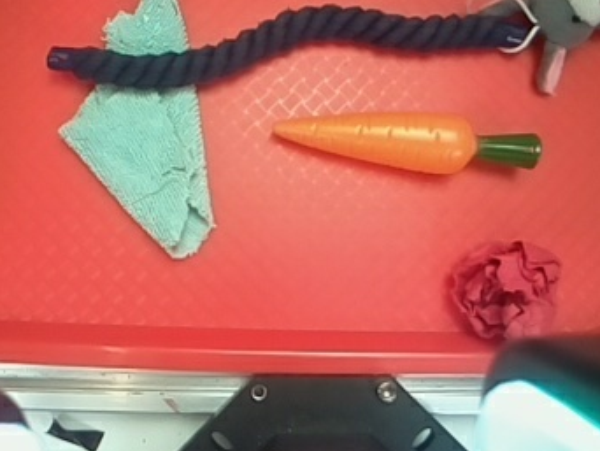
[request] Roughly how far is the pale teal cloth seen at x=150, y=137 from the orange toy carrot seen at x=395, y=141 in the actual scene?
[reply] I'd say 12.0 centimetres.
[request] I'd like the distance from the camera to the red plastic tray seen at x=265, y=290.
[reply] Around 28.8 centimetres.
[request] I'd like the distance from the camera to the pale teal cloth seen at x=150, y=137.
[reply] Looks like 28.1 centimetres.
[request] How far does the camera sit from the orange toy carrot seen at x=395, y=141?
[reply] Roughly 27.7 centimetres.
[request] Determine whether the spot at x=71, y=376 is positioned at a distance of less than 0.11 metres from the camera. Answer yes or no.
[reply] no
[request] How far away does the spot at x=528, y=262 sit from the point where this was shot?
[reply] That's 26.4 centimetres.
